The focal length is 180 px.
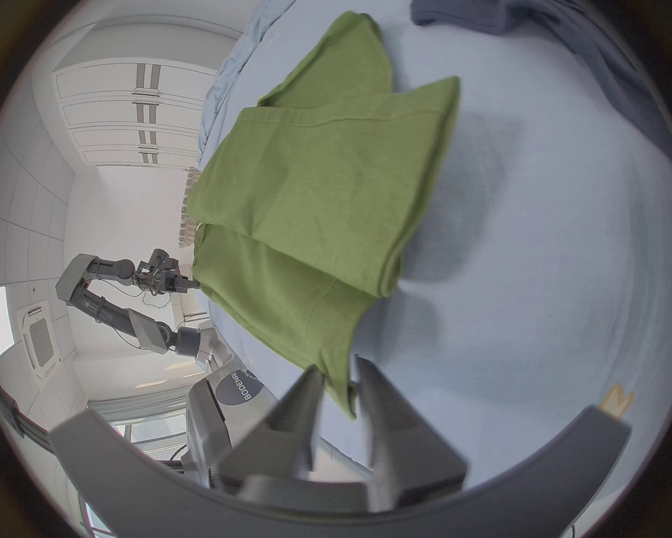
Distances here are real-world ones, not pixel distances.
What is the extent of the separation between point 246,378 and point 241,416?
0.070m

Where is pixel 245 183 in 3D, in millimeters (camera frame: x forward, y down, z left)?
(142, -77, 80)

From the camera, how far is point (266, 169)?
12.7cm

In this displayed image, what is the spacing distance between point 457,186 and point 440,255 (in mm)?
29

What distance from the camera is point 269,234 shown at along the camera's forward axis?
0.412 feet

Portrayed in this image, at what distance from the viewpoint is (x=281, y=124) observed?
4.57 inches

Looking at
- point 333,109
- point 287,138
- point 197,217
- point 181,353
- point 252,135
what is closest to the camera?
point 333,109

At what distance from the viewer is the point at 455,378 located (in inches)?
2.48

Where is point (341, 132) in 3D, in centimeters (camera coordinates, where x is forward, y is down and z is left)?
(8.3, -7.3, -0.3)

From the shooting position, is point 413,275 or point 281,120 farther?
point 281,120

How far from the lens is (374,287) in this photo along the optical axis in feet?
0.243

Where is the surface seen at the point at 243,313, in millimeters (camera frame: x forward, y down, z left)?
(156, 41, 86)

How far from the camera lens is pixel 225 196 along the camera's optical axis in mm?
164

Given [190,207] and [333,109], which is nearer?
[333,109]

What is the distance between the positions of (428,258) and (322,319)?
0.057 metres

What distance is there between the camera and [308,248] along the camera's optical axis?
98 mm

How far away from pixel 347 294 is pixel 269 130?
0.478 feet

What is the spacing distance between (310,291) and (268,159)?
10.9cm

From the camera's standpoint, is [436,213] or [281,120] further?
[281,120]

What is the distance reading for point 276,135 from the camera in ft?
0.391

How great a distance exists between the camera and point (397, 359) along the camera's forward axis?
8.4cm

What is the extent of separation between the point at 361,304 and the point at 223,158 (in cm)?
21.0

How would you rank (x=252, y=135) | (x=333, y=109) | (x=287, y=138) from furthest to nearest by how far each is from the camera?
(x=252, y=135), (x=287, y=138), (x=333, y=109)
